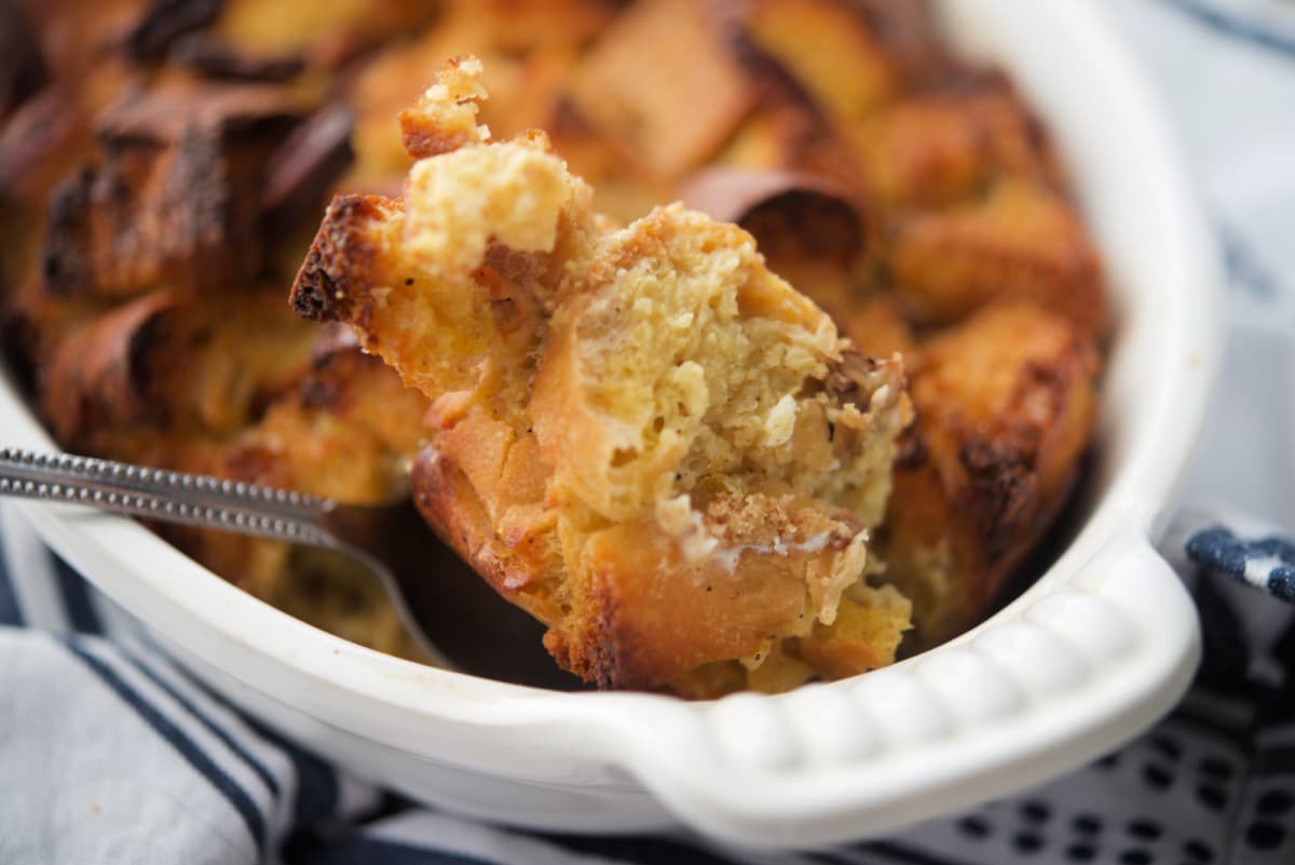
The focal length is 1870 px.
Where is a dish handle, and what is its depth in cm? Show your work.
Position in the image: (938, 711)
Opposite edges: (668, 805), (1197, 623)
Apparent span = sqrt((1197 - 668)^2 + (805 - 623)^2) = 559 px
Physical span: about 7.3 cm
Distance from the camera = focal length * physical span / apparent span = 1870 * 7.3 / 559 = 24.4 cm
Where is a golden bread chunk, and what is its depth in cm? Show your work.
Position in the image: (624, 411)
Opposite edges: (339, 200), (888, 661)
Apparent span = sqrt((888 - 339)^2 + (661 - 200)^2) = 717 px
Physical span: about 10.5 cm
Distance from the camera = focal length * physical span / apparent span = 1870 * 10.5 / 717 = 27.4 cm
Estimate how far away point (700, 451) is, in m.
0.277
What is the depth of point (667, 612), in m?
0.268
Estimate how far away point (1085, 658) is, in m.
0.250
